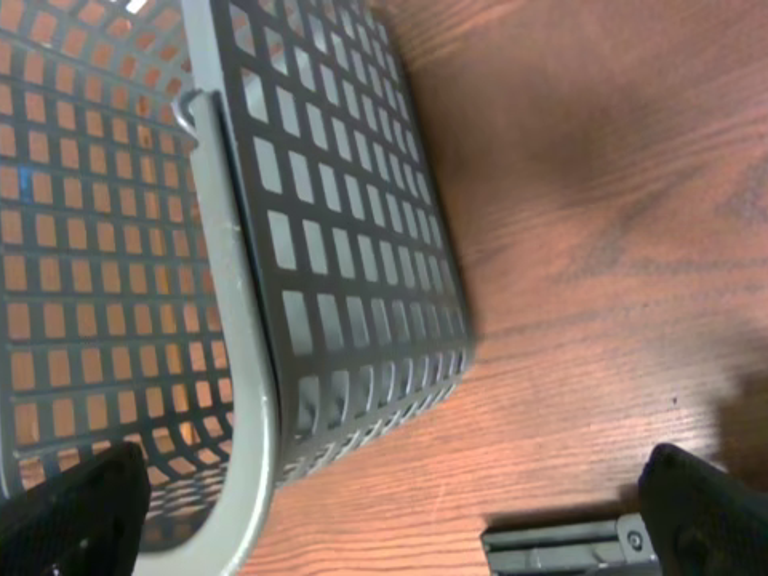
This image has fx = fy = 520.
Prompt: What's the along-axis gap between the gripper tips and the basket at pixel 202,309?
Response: Along the gripper's pointing direction, the basket at pixel 202,309 lies ahead of the fingertips by 35 cm.

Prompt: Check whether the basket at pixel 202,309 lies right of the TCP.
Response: No.

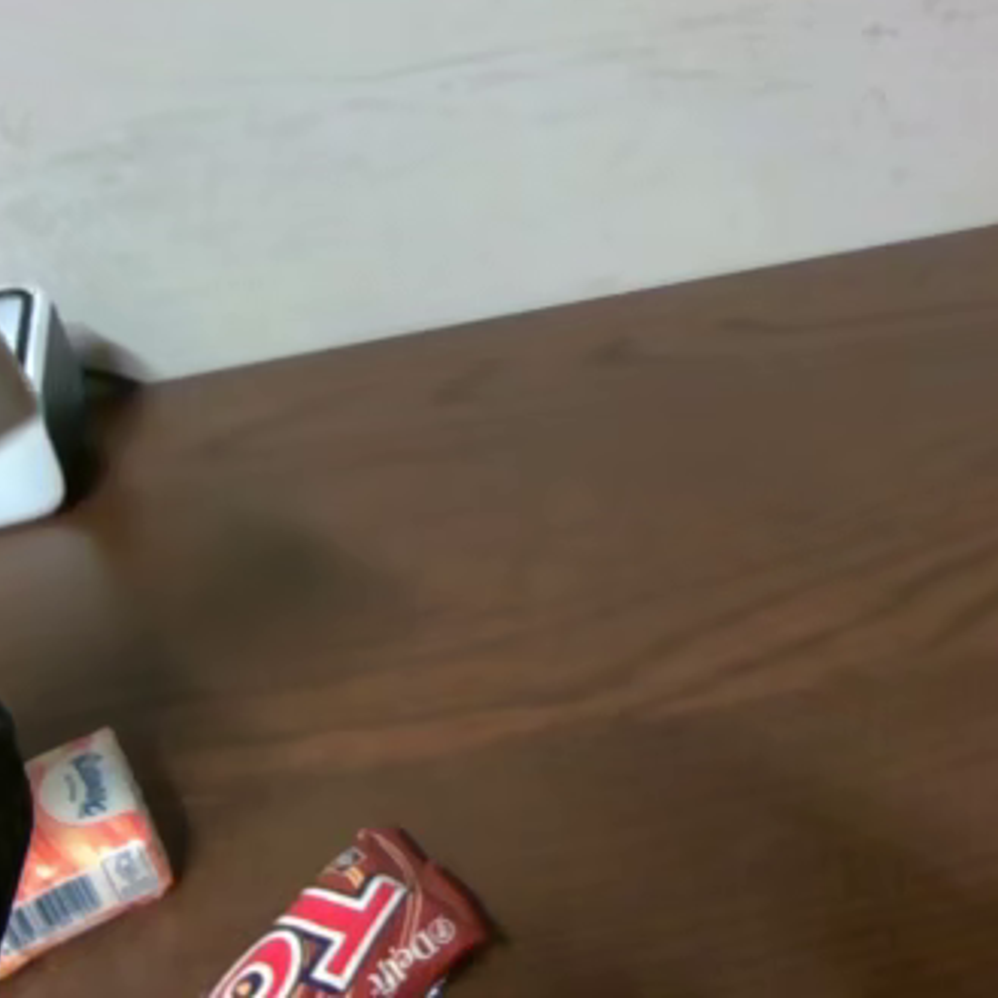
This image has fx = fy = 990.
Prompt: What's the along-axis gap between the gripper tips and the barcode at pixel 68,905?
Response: Along the gripper's pointing direction, the barcode at pixel 68,905 lies ahead of the fingertips by 12 cm.

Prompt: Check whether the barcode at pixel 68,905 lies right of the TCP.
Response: No.

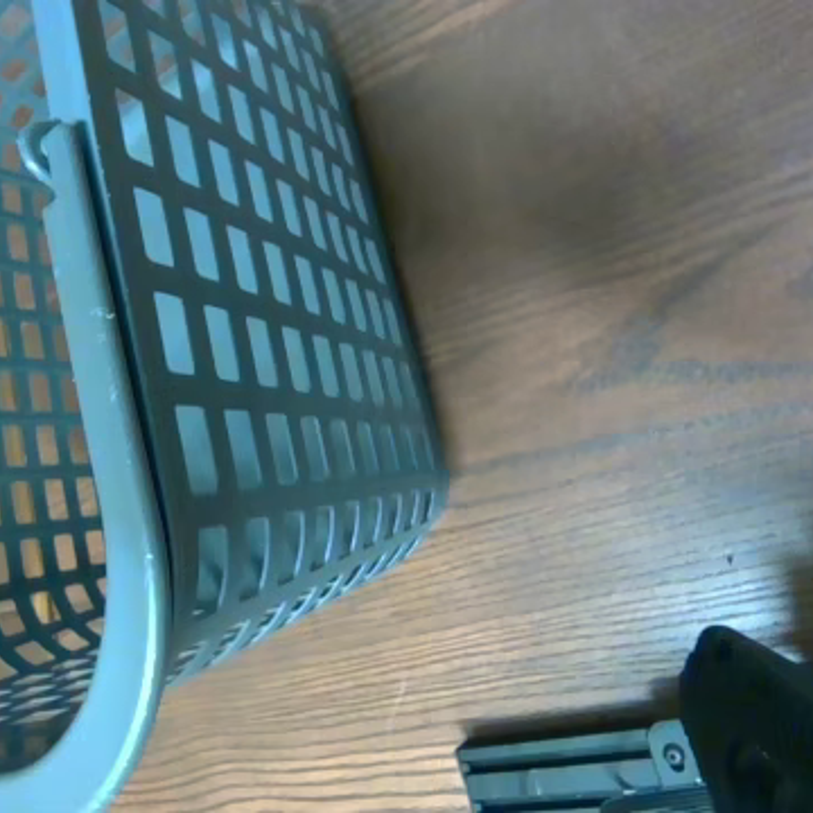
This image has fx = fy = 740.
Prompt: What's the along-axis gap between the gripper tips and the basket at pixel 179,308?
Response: Along the gripper's pointing direction, the basket at pixel 179,308 lies ahead of the fingertips by 12 cm.

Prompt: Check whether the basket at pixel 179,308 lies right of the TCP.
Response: No.

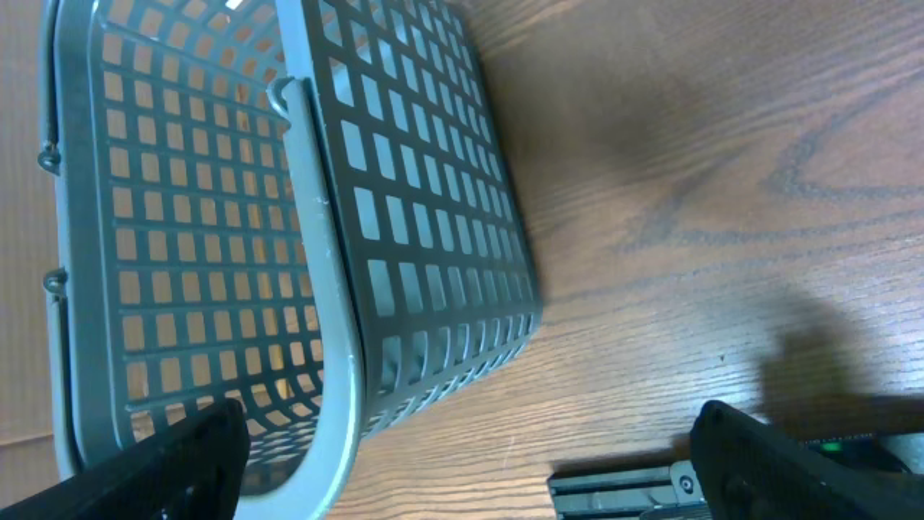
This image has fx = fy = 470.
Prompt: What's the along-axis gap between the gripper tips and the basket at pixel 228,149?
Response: Along the gripper's pointing direction, the basket at pixel 228,149 lies ahead of the fingertips by 33 cm.

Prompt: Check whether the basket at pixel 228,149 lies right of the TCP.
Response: No.

